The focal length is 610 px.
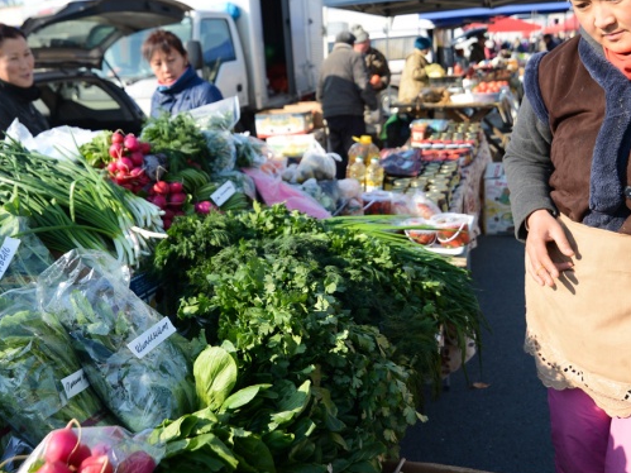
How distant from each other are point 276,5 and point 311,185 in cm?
911

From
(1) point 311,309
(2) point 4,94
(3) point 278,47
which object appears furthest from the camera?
(3) point 278,47

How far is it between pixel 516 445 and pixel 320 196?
164 centimetres

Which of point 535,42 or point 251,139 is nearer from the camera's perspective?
point 251,139

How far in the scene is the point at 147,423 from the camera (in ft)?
4.63

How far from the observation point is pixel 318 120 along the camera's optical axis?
7.41 meters

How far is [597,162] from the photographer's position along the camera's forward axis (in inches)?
63.3

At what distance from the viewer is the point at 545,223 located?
1779 millimetres

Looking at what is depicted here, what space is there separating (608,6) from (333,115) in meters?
6.16

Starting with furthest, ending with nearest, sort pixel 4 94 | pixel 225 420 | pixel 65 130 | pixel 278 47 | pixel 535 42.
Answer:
pixel 535 42
pixel 278 47
pixel 4 94
pixel 65 130
pixel 225 420

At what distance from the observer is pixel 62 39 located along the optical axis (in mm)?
7067

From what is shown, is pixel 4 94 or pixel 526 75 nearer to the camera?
pixel 526 75

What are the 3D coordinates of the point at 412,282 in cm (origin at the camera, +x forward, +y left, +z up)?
(224, -36, -16)

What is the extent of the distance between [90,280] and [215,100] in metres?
3.10

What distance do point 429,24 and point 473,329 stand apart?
18803mm

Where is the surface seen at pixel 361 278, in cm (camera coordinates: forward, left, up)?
(200, -15, -13)

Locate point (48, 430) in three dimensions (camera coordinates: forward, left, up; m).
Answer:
(1.37, 0.56, -0.40)

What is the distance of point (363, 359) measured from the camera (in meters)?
1.65

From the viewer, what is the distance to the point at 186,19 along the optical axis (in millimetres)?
8402

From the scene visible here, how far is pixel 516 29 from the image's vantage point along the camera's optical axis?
80.7 ft

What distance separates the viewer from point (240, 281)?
1748mm

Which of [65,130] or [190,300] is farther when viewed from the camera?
[65,130]

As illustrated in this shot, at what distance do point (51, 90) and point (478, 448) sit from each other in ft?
14.7
